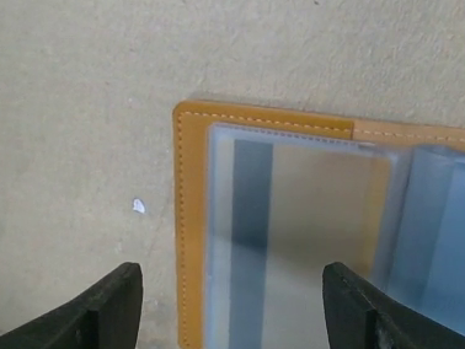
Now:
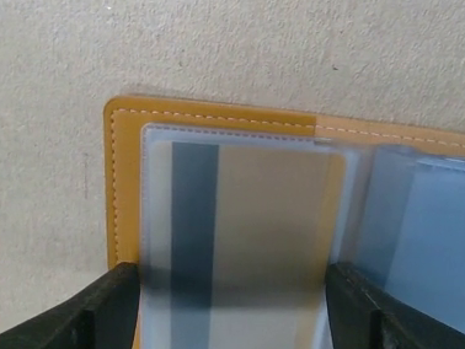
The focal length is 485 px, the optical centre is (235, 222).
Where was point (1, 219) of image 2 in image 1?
[41, 141]
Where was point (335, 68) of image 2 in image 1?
[317, 3]
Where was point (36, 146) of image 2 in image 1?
[69, 76]
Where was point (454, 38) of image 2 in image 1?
out of view
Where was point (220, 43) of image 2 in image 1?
out of view
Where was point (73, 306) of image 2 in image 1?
on the gripper
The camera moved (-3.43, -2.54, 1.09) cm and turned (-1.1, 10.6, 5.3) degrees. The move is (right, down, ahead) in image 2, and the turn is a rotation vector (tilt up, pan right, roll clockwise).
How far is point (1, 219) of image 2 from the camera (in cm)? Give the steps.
Same point in image 1: (41, 141)
Lens distortion: small
With the camera's turn undone = (41, 141) rotated by (1.1, -10.6, -5.3) degrees = (-82, 147)
Disparity in x = -82 - 1 = -83 px
Pixels from centre = -82 - 235 = -317 px
Depth = (focal length * move right - pixels from centre * move ahead) / disparity = (485 * (-3.43) - (-317) * 1.09) / (-83) = (-1663.55 - (-345.53)) / (-83) = -1318.02 / (-83) = 15.9 cm
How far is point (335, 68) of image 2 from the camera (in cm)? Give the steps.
Same point in image 1: (317, 3)
Lens distortion: small
With the camera's turn undone = (317, 3) rotated by (1.1, -10.6, -5.3) degrees = (206, -9)
Disparity in x = 206 - 335 = -129 px
Pixels from centre = 206 - 235 = -29 px
Depth = (focal length * move right - pixels from centre * move ahead) / disparity = (485 * (-3.43) - (-29) * 1.09) / (-129) = (-1663.55 - (-31.61)) / (-129) = -1631.94 / (-129) = 12.7 cm
